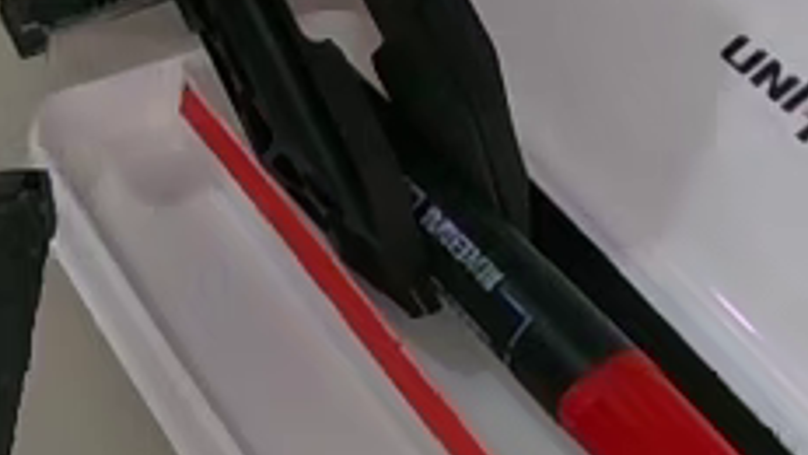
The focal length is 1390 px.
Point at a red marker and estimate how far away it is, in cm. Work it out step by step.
Pixel: (596, 386)
Opposite edges: (537, 402), (615, 326)
Apparent size = sqrt((615 - 537)**2 + (402 - 326)**2) = 109 px
True size ~ 1.9 cm
Depth = focal length * true size / apparent size = 1390 * 1.9 / 109 = 24.2 cm
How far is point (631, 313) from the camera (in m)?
0.255
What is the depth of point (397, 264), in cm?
24.8
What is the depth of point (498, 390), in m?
0.257
